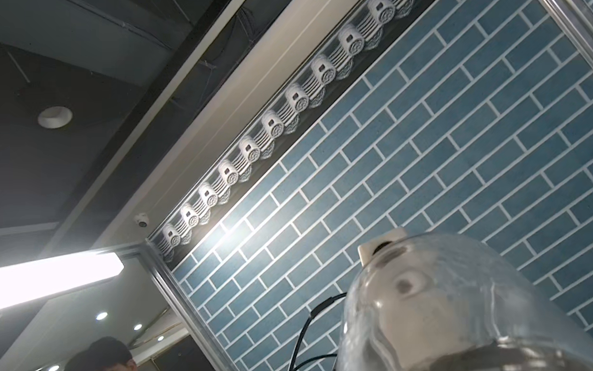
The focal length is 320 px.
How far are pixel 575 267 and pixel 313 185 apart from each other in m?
0.556

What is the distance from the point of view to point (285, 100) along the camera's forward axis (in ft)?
2.500

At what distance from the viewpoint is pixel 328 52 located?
28.30 inches

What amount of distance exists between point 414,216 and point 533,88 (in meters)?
0.314

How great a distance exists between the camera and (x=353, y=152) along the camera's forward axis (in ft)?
2.299

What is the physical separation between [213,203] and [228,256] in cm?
12.8

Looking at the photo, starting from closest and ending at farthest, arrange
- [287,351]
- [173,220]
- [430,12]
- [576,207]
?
[576,207], [430,12], [287,351], [173,220]

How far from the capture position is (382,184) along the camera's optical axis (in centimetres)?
67.5

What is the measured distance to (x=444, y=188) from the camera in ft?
2.050

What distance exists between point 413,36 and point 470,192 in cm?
31.2

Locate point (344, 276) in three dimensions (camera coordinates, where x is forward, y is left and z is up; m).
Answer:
(0.710, -0.112, -0.195)

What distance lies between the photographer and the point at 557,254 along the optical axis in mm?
541

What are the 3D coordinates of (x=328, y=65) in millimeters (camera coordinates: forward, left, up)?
(717, -77, 231)

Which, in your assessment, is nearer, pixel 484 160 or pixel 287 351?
pixel 484 160

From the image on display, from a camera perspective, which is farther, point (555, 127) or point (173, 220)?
point (173, 220)

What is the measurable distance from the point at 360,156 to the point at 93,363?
3.548ft

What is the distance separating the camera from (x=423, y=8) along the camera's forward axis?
0.651m

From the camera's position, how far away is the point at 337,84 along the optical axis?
0.720 m

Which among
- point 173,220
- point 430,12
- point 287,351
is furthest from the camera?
point 173,220

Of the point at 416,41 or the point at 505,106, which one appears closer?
the point at 505,106

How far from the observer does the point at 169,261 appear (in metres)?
0.914

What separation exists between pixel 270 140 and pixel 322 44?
0.222 metres

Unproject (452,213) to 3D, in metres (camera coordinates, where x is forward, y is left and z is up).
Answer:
(0.619, -0.323, -0.054)
